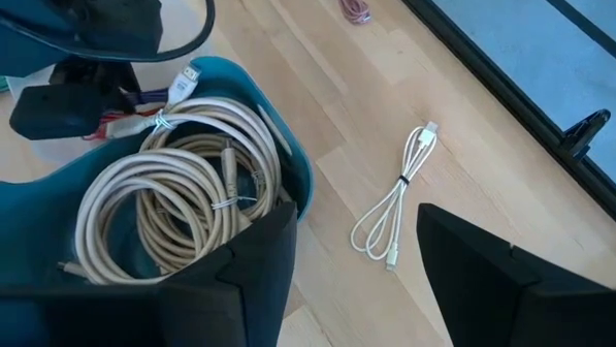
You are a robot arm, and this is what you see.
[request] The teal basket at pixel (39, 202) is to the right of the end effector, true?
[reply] No
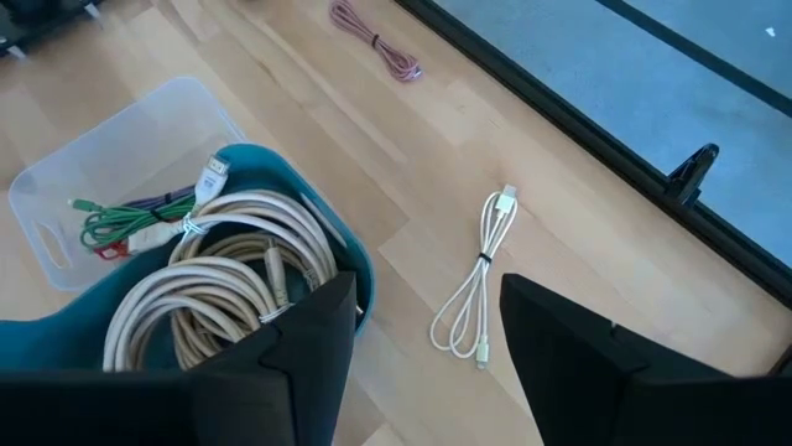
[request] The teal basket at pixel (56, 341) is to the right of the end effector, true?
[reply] No
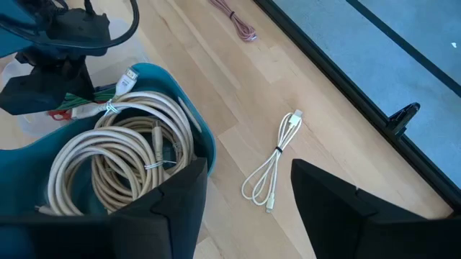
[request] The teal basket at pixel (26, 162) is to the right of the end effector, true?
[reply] No
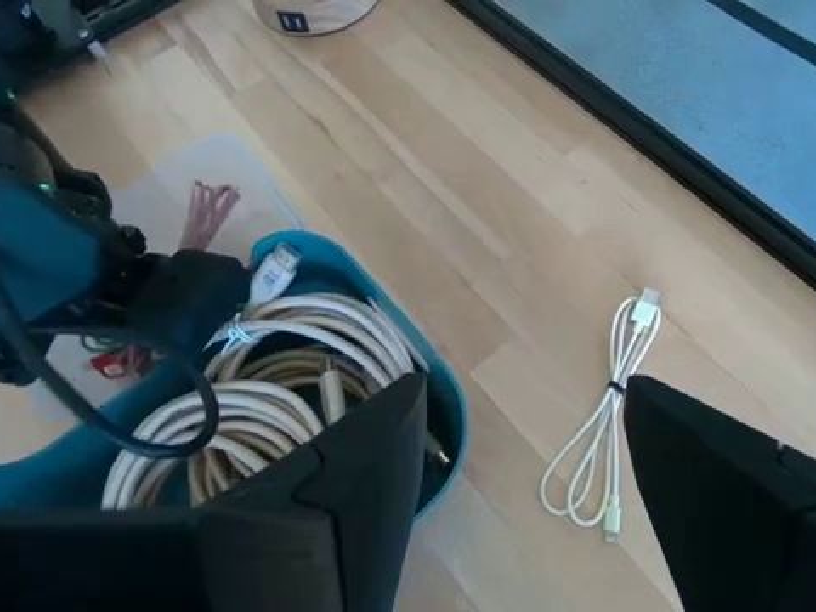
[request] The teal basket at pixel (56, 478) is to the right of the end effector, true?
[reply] No
